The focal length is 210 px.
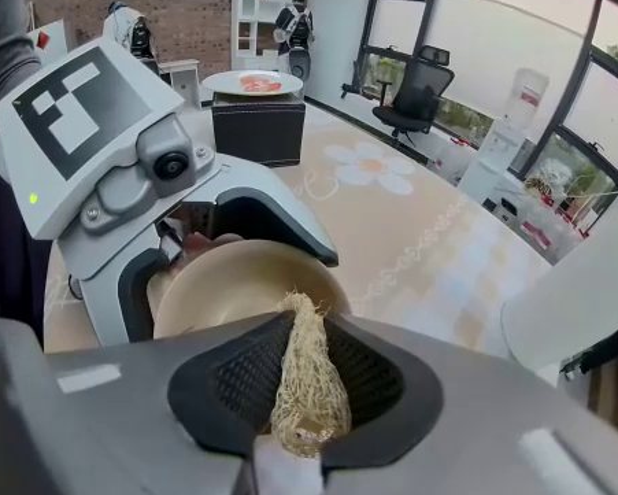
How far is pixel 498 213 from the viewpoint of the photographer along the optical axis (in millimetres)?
1423

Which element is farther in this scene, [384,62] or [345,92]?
[345,92]

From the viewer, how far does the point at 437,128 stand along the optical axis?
1.819m

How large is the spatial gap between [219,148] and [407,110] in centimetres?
227.6

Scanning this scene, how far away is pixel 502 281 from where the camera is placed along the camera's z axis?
21.1cm

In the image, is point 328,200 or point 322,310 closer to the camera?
point 322,310

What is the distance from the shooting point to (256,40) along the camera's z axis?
2052 millimetres

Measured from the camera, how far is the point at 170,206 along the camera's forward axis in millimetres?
102

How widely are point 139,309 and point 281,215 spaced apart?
0.101 m

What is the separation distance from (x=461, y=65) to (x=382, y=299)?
276.4 centimetres

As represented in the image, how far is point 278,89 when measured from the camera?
0.769ft

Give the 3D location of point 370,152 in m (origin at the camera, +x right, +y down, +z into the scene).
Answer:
(0.123, -0.185, 0.370)

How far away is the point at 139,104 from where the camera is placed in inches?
2.74

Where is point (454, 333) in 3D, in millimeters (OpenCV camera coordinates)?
(137, 87, 171)

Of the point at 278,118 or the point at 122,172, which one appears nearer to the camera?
the point at 122,172

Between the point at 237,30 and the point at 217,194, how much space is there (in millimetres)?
3475

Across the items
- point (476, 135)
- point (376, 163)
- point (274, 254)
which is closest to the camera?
point (274, 254)

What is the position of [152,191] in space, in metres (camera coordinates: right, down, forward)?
(-0.081, -0.027, 0.090)

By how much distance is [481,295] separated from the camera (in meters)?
0.197

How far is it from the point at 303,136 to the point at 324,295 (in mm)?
350

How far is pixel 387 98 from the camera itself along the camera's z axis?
2.001 metres

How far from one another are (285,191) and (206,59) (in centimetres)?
338.5

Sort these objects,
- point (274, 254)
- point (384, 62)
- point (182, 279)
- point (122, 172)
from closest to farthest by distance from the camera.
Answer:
point (122, 172) → point (182, 279) → point (274, 254) → point (384, 62)
